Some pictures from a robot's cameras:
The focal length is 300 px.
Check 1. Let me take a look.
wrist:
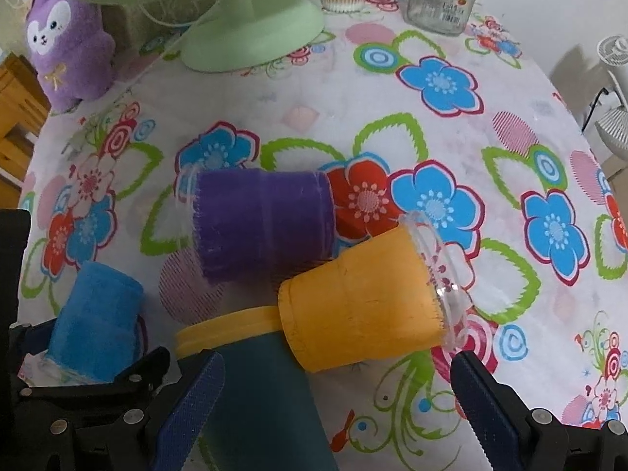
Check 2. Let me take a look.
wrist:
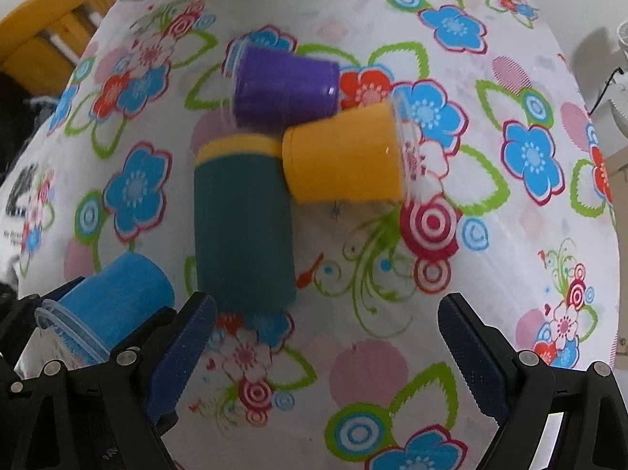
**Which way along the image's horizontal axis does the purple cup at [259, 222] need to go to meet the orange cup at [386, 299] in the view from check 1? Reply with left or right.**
right

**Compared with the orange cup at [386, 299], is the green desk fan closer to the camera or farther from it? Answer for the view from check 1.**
farther

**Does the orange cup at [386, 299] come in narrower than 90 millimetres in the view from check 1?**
yes

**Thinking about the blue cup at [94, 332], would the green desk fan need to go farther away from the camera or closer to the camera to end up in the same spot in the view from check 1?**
closer

